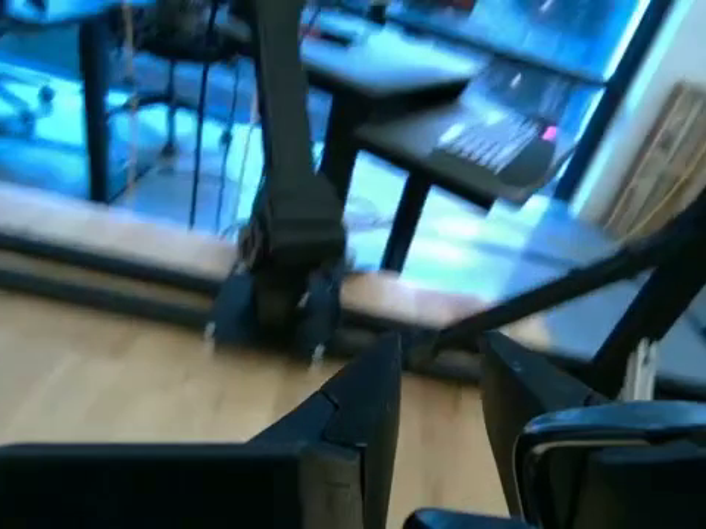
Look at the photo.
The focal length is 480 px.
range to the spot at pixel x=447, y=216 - 2.8m.
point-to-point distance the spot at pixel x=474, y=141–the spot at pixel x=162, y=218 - 1.7m.
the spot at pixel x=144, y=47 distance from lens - 2.4m.
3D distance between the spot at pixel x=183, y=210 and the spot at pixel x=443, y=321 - 2.0m.
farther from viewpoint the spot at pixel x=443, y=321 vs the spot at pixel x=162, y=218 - The spot at pixel x=162, y=218.
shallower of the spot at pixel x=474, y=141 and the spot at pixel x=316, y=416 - The spot at pixel x=316, y=416.
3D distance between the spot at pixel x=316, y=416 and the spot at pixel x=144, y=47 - 2.8m.
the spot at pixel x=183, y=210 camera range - 2.3m.
